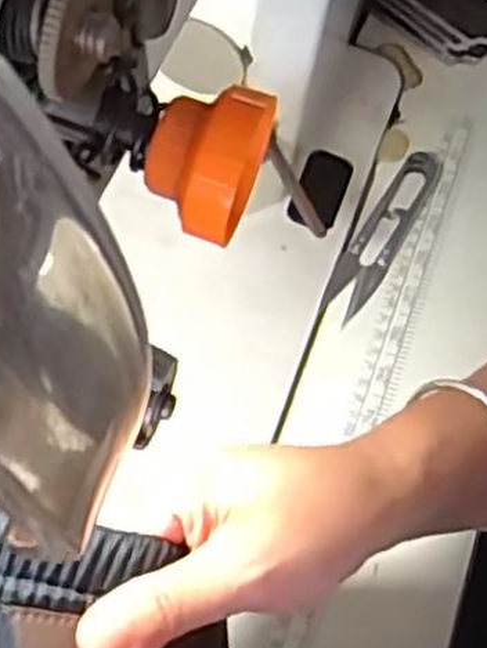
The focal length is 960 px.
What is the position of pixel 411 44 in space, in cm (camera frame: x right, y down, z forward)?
(10.9, -18.1, 60.6)

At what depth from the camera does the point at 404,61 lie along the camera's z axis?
60.6cm

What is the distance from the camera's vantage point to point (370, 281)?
0.534 meters

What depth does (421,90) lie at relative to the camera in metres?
0.596

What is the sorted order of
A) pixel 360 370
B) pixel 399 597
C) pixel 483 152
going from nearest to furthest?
pixel 399 597
pixel 360 370
pixel 483 152

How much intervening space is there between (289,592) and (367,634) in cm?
17.2

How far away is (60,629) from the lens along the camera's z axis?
0.287m

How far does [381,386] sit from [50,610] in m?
0.255

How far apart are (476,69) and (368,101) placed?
2.85 inches

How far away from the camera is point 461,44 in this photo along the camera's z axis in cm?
57.8

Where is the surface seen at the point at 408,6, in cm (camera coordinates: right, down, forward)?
(10.6, -20.3, 59.8)

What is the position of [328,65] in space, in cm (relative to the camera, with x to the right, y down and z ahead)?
(5.3, -16.0, 58.5)

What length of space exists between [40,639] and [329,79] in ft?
1.319

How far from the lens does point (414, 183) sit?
1.831 ft

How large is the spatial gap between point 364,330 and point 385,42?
0.212 meters

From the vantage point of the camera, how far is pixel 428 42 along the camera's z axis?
598 millimetres

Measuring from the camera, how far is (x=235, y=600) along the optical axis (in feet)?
0.968

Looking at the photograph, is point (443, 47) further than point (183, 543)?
Yes

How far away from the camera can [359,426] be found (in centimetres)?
49.3

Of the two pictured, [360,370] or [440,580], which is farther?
[360,370]

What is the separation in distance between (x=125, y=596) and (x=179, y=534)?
2.8 cm

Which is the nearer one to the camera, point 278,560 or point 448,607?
point 278,560

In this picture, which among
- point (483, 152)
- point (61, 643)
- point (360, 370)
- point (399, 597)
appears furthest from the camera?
point (483, 152)
